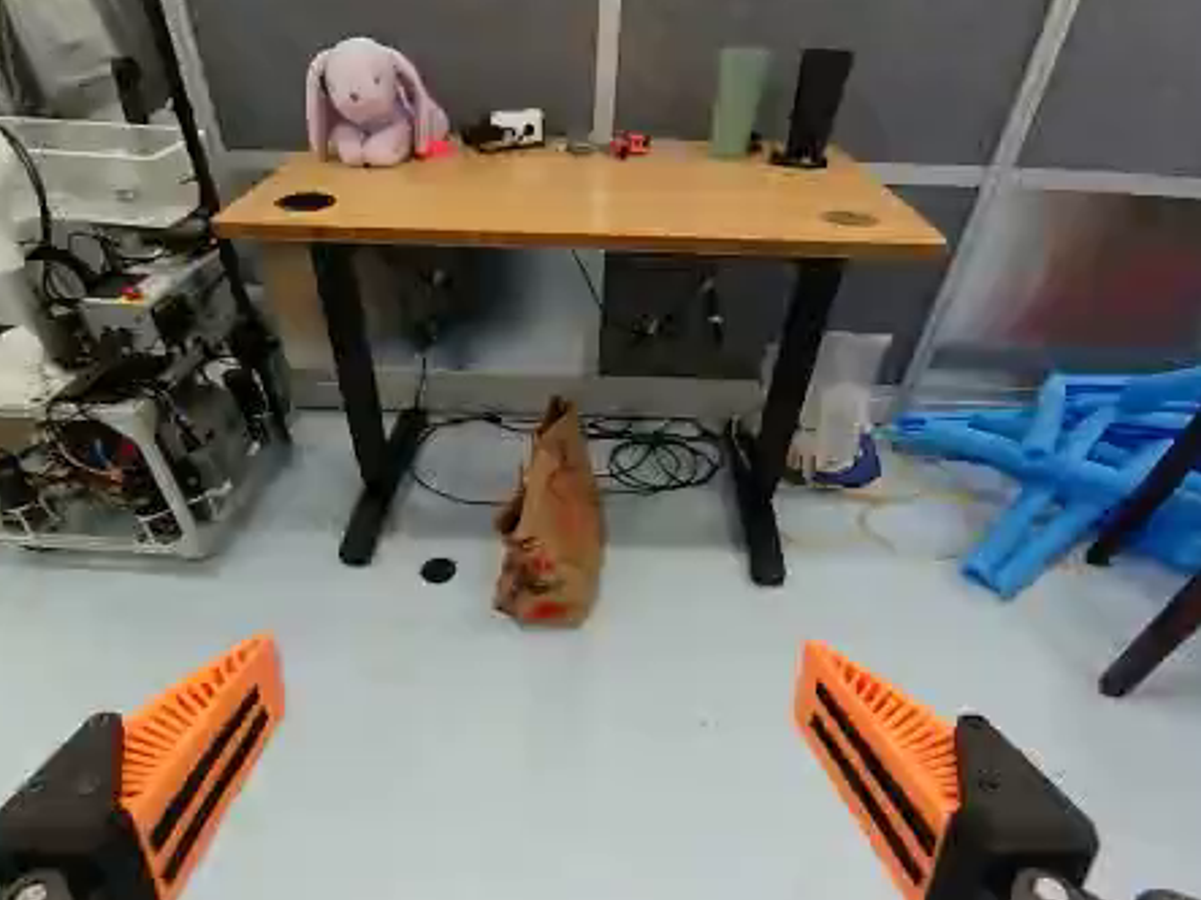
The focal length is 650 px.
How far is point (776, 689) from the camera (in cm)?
118.4
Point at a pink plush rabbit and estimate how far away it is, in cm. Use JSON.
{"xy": [375, 101], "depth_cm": 110.7}
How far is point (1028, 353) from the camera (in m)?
1.687
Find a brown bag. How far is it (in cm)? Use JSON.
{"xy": [551, 529], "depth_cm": 115.8}
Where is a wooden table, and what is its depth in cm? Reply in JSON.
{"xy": [578, 207], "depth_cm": 99.9}
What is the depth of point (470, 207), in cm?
99.3
